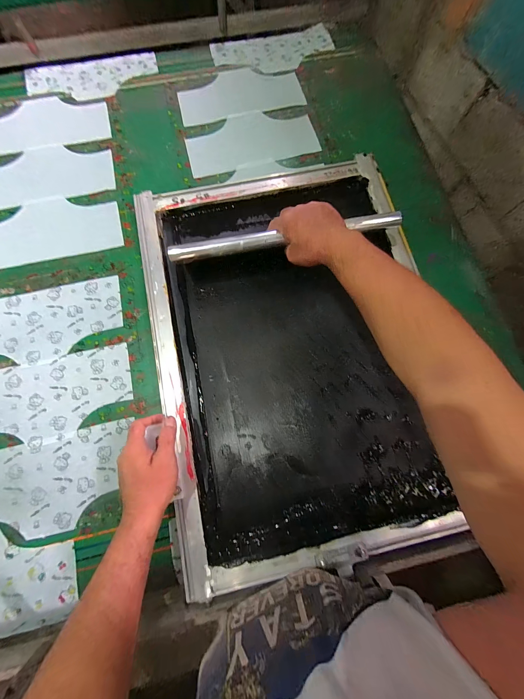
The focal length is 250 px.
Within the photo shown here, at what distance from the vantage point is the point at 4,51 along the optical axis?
67.7cm

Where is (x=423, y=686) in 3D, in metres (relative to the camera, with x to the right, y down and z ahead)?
(0.103, 0.215, 0.160)

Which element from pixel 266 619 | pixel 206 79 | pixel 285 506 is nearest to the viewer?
pixel 266 619

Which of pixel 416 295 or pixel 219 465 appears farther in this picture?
pixel 219 465

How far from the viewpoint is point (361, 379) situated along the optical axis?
481 mm

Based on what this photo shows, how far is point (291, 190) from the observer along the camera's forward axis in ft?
1.83

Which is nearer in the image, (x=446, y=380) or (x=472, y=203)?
(x=446, y=380)

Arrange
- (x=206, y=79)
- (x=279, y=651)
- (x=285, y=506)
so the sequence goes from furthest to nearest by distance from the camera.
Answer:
(x=206, y=79), (x=285, y=506), (x=279, y=651)

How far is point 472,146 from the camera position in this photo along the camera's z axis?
3.420ft

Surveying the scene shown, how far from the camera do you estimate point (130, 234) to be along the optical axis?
0.55 meters

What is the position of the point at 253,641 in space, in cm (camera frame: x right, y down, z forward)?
(-0.9, 32.0, 27.6)

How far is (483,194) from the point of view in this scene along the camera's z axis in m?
1.06

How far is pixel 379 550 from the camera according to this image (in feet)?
1.29

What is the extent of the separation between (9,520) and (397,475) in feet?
2.18

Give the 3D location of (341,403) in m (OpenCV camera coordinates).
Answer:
(0.151, 0.102, 0.473)

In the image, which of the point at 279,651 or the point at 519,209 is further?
the point at 519,209

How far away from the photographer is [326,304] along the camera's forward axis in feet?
1.67

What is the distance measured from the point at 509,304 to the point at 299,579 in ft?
4.35

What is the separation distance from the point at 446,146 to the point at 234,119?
43.97 inches

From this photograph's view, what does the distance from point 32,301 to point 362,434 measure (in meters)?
0.70

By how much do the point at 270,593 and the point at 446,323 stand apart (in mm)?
418

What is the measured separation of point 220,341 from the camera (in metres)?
0.49

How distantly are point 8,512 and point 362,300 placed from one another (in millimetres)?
670
